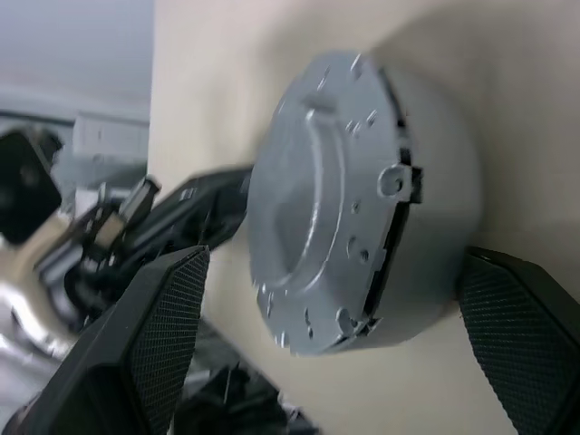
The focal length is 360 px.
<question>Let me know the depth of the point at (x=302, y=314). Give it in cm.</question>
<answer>9.6 cm, roughly.</answer>
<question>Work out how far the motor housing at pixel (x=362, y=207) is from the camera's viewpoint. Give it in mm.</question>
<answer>It's 81 mm away.</answer>
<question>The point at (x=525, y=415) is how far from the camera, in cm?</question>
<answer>I'd say 6.8 cm.</answer>
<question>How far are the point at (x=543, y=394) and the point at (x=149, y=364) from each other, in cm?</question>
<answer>It comes to 7.1 cm.</answer>
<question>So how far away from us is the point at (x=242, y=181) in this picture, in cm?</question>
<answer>It's roughly 14.4 cm from the lens.</answer>
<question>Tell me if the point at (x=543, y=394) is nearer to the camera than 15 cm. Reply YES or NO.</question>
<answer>YES.</answer>
